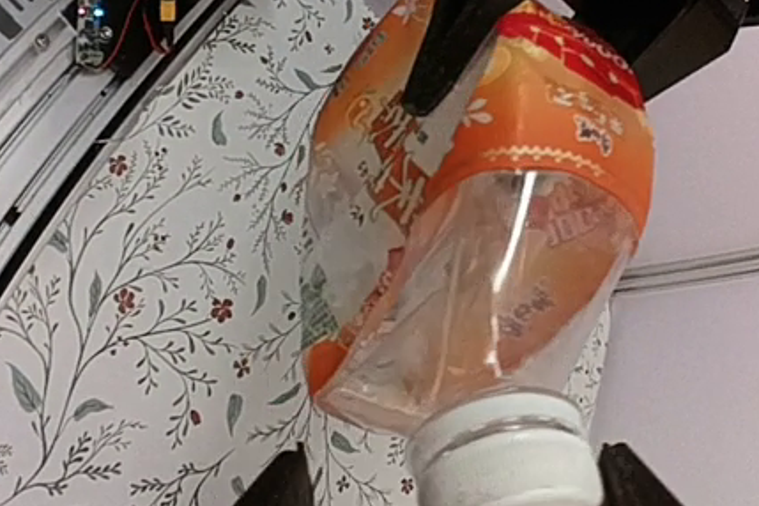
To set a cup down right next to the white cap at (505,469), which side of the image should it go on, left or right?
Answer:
Right
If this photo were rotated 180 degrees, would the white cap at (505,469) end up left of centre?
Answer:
Yes
